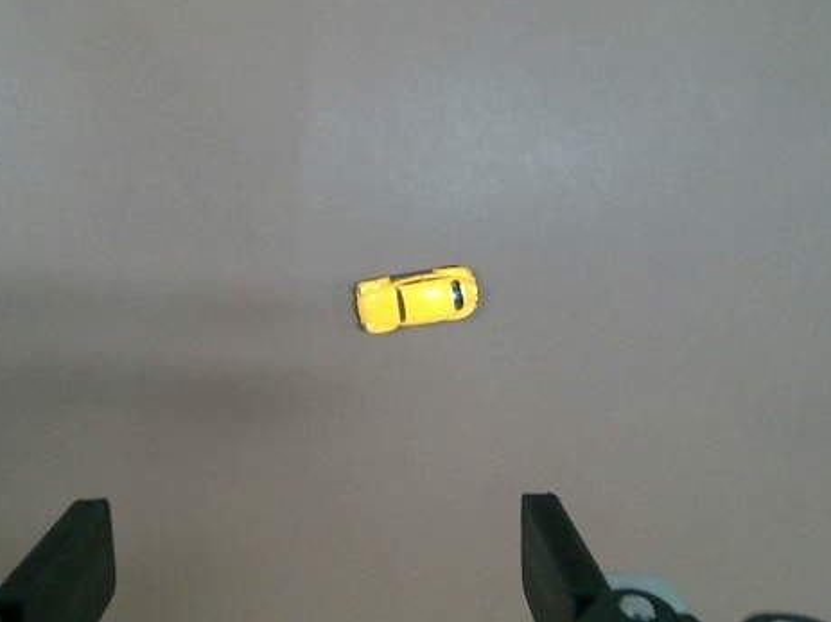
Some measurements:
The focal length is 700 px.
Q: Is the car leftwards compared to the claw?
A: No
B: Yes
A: A
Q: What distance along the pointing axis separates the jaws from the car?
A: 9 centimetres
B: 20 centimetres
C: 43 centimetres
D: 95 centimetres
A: C
